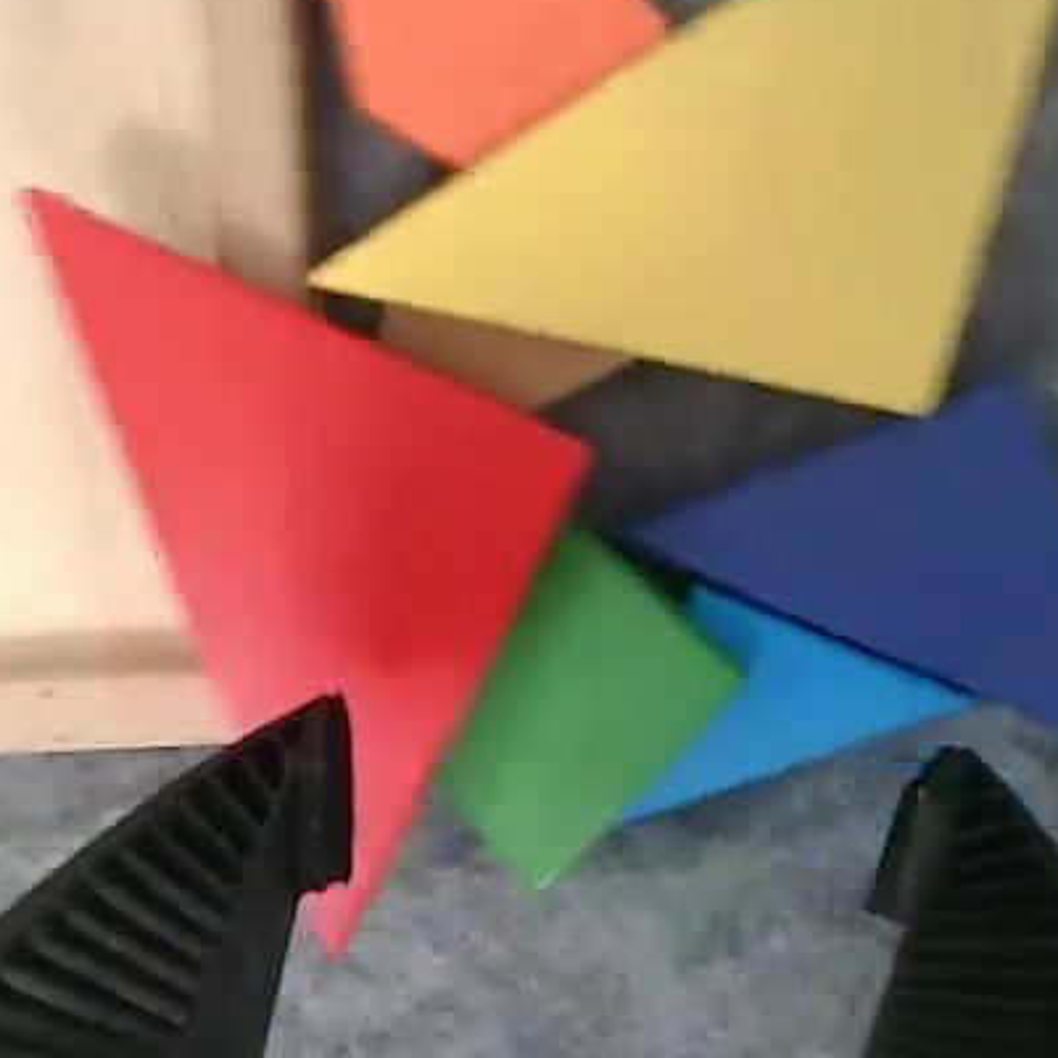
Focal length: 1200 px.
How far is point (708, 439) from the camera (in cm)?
15.0
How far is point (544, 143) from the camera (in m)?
0.132
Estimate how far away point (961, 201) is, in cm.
13.2
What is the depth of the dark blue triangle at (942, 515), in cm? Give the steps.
True span ≈ 3.4 cm
Edges: (884, 658), (995, 387)
Apparent span = sqrt((995 - 884)^2 + (658 - 387)^2) = 293 px
Distance = focal length * true span / apparent span = 1200 * 3.4 / 293 = 13.9 cm
